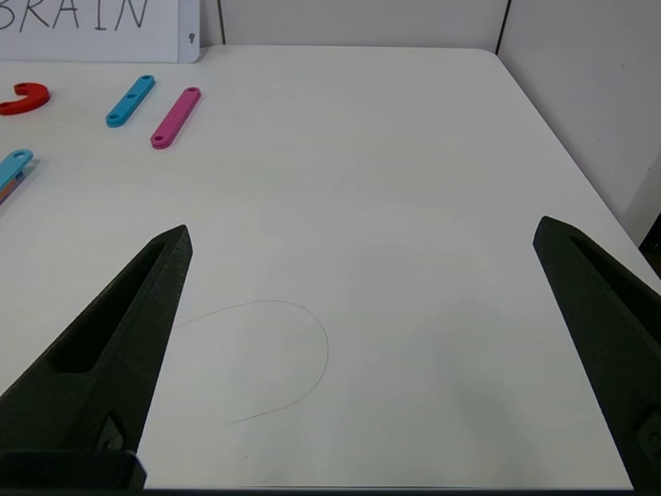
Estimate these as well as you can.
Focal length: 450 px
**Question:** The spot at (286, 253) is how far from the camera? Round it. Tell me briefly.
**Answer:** Roughly 33 centimeters.

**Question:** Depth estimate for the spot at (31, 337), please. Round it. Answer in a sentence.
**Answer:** The spot at (31, 337) sits about 27 centimeters away.

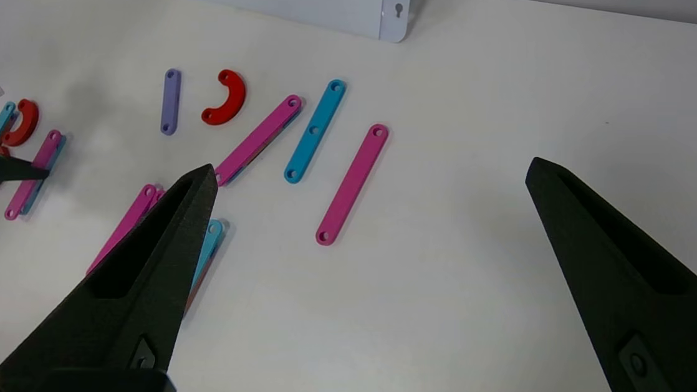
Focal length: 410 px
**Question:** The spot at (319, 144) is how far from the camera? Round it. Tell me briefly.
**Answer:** Roughly 42 centimeters.

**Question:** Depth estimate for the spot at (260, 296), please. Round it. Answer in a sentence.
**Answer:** The spot at (260, 296) sits about 40 centimeters away.

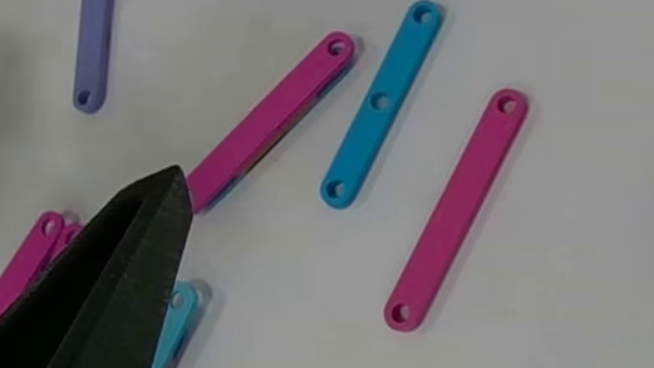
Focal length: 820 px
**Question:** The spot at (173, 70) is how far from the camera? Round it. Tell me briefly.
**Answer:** Roughly 50 centimeters.

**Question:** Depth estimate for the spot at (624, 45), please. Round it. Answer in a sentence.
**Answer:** The spot at (624, 45) sits about 38 centimeters away.

